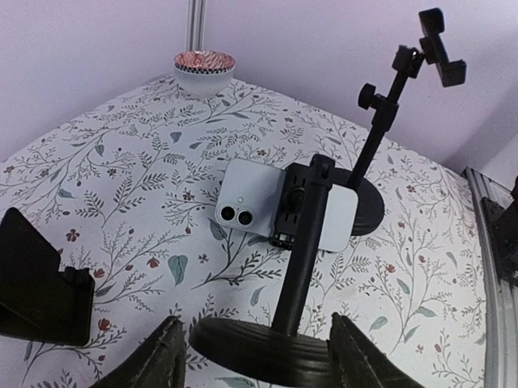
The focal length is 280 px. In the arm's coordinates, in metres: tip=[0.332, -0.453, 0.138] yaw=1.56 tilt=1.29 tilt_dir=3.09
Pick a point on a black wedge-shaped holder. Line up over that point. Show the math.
Black wedge-shaped holder: at (45, 302)
Where the gripper would land: (248, 348)
Offset right in the picture ≈ -0.146 m
Offset up in the picture ≈ 0.022 m
Picture right, in the arm's axes = (cos(yaw), sin(yaw)) = (cos(1.56), sin(1.56)) = (0.011, 1.000)
Picture up, in the arm's axes = (-sin(yaw), cos(yaw)) = (-1.000, 0.011)
Move = offset right · picture right + offset up · picture up = -0.146 · (0.011, 1.000) + 0.022 · (-1.000, 0.011) = (-0.024, -0.146) m
Goal = tip + move = (0.332, -0.453) + (-0.024, -0.146) = (0.308, -0.599) m
Distance to move = √((-0.024)² + (-0.146)²) = 0.148 m
Lined up before the move (within 0.02 m)? 0.148 ≥ 0.02, so no
